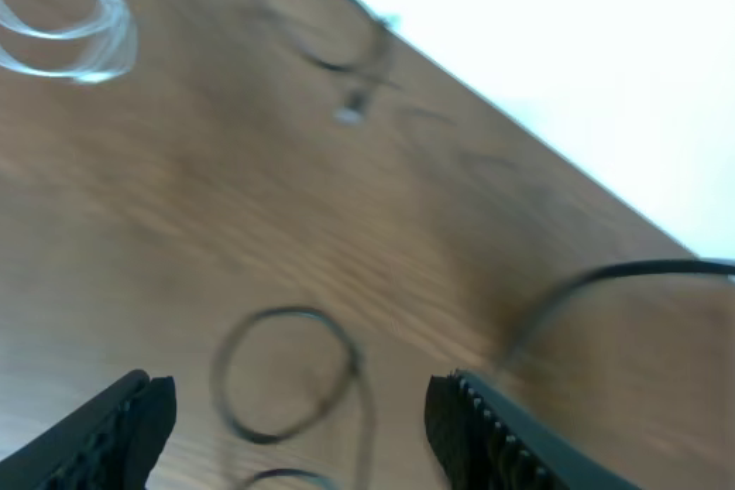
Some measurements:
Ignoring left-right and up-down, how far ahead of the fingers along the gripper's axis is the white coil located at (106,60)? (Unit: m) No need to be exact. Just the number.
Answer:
0.35
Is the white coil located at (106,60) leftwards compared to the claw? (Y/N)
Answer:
Y
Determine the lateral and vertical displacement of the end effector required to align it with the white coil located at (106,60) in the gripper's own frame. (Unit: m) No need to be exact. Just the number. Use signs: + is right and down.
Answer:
-0.17, -0.04
